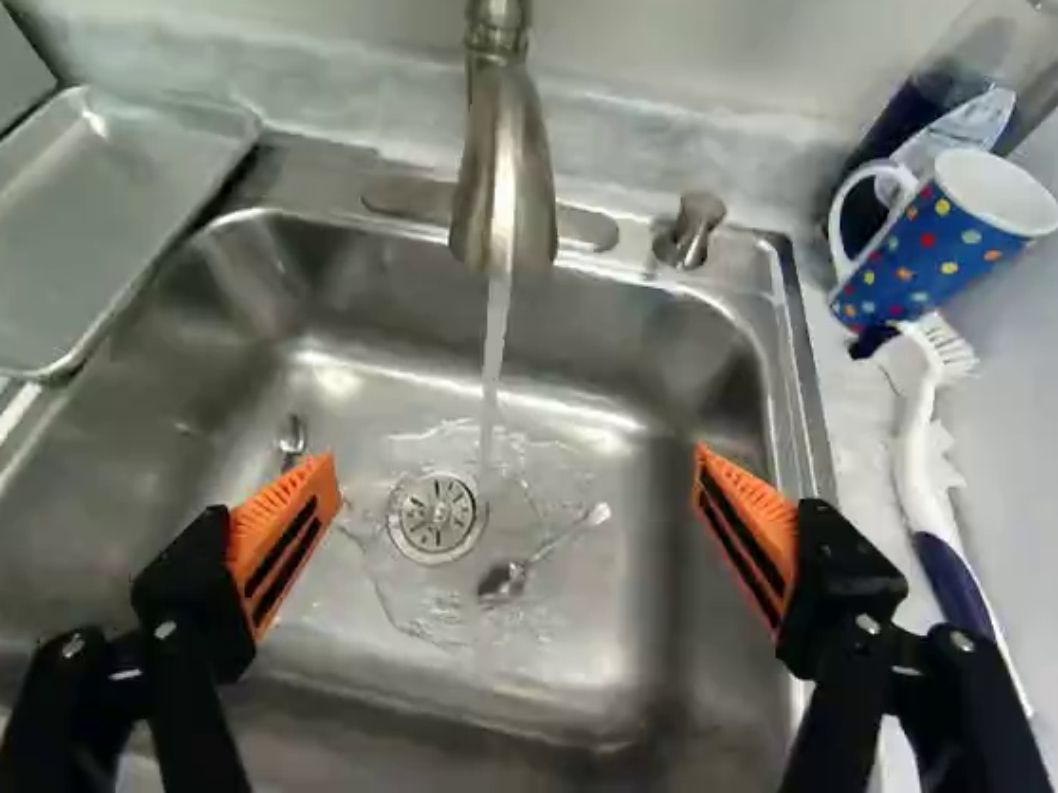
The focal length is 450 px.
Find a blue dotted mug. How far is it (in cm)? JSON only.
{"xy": [960, 221], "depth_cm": 31.9}
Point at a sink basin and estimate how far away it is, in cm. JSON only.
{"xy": [628, 672], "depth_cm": 44.9}
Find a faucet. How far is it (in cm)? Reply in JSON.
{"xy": [505, 215], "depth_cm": 20.1}
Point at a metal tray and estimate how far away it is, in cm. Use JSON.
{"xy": [12, 272], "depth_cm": 39.1}
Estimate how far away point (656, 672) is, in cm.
43.3
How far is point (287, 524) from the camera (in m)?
0.143
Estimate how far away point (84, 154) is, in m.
0.474
